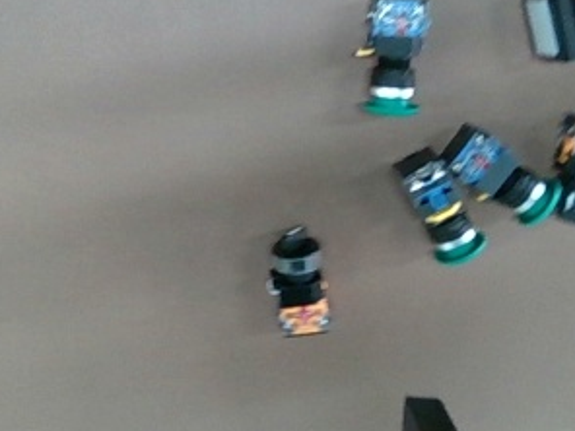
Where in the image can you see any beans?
No beans in view, so I can't say.

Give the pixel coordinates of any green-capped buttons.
(469, 181)

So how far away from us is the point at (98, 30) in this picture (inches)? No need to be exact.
Approximately 20 inches.

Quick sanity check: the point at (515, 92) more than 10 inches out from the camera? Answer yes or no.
Yes.

